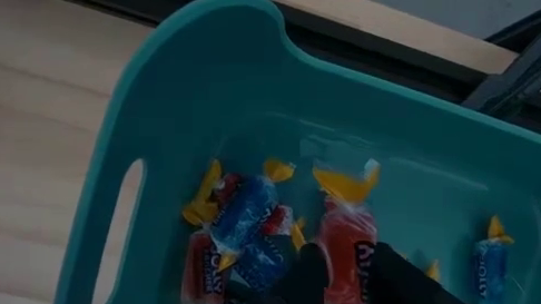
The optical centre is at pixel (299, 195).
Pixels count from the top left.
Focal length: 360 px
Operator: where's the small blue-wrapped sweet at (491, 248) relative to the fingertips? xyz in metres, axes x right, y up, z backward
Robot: 0.079, -0.007, -0.062
